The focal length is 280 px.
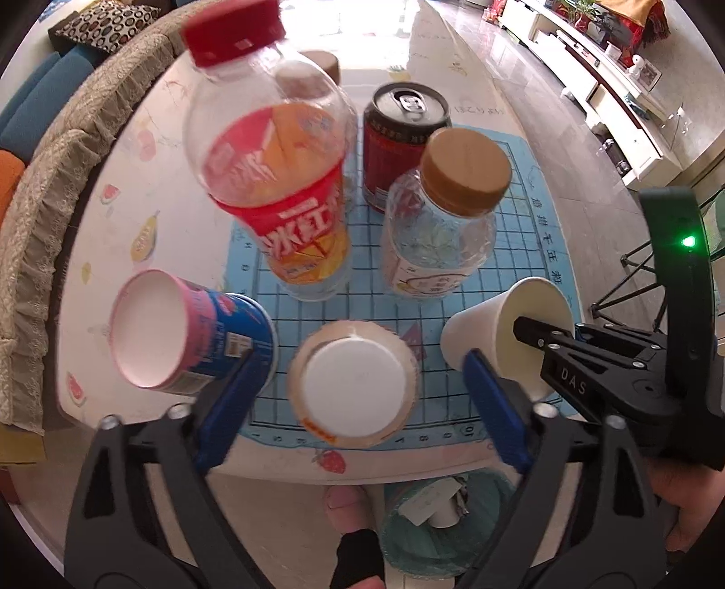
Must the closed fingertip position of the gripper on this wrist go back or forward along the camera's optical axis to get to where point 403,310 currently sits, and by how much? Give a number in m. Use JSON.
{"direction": "forward", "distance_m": 0.103}

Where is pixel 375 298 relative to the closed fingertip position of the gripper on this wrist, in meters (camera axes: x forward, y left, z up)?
(0.106, -0.010, 0.022)

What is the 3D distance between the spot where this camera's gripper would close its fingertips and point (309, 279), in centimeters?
7.3

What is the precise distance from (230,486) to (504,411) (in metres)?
0.79

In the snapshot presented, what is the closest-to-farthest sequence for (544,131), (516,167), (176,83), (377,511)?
(516,167), (176,83), (377,511), (544,131)

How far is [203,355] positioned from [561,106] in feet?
6.14

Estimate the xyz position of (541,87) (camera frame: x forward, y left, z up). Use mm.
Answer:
(1111, -1068, 1178)

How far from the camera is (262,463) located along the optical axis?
0.624 ft

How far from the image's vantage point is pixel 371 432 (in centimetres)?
7.4

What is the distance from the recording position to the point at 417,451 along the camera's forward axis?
0.649 ft

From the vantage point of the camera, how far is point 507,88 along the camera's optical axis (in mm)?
1051

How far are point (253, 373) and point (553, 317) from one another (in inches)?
7.06

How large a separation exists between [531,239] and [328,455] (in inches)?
11.27

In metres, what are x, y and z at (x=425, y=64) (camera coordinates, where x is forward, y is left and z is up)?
(0.357, -0.105, 0.371)

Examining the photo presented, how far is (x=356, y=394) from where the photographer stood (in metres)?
0.08

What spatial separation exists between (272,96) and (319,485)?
747 mm

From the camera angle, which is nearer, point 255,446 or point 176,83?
point 255,446

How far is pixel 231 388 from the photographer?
0.08 metres

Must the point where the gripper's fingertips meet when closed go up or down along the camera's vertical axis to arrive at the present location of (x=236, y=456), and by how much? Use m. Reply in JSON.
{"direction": "down", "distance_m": 0.116}

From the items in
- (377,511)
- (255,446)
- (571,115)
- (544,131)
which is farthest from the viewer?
(571,115)

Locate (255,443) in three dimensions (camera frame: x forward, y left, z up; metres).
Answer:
(0.196, 0.091, -0.135)

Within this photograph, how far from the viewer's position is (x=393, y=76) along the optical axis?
339mm

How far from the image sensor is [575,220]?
2.647 ft

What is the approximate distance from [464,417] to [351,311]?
134 millimetres

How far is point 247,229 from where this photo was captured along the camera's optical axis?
0.12 meters

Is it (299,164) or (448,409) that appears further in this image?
(448,409)

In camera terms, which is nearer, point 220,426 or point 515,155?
point 220,426
